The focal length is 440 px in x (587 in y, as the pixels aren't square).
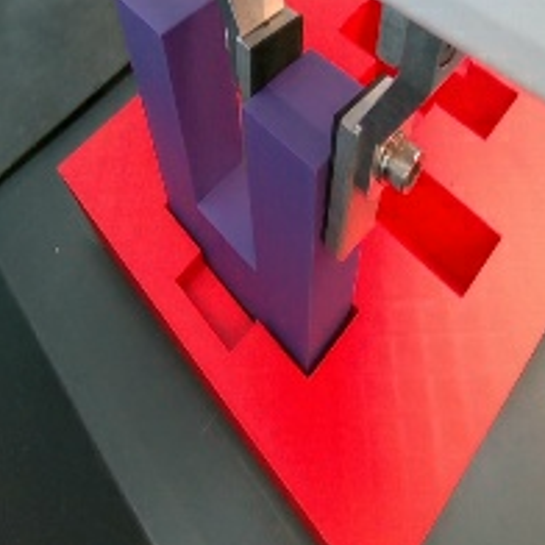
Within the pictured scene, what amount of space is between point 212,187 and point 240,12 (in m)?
0.09

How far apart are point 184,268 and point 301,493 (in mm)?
97

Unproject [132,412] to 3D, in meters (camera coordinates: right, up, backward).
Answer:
(-0.079, -0.059, -0.244)

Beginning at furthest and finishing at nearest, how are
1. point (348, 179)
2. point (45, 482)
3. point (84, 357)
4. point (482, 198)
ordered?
point (84, 357) > point (482, 198) > point (45, 482) > point (348, 179)

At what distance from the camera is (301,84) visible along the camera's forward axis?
5.32 inches

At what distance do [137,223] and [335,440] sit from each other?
0.13 metres

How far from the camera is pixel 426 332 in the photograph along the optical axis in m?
0.19

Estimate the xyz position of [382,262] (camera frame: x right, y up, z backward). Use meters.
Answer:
(0.052, 0.003, -0.204)

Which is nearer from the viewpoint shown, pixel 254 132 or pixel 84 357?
pixel 254 132

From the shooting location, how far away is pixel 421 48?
9.8 cm

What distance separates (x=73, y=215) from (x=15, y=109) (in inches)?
3.11

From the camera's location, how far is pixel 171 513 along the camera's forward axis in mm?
221

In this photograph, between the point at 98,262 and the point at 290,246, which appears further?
the point at 98,262

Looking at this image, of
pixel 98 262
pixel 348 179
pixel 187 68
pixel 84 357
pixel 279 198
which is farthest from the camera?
pixel 98 262

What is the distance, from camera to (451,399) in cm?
17.7

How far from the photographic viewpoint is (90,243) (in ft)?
0.96

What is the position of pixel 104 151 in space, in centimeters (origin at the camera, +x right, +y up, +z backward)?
(-9.5, 5.1, -24.8)

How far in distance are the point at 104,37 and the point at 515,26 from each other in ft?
1.13

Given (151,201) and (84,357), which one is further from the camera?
(84,357)

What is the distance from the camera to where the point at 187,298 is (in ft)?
0.68

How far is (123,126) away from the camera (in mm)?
254

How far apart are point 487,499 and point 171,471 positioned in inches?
6.31

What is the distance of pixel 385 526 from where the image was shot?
0.16 m
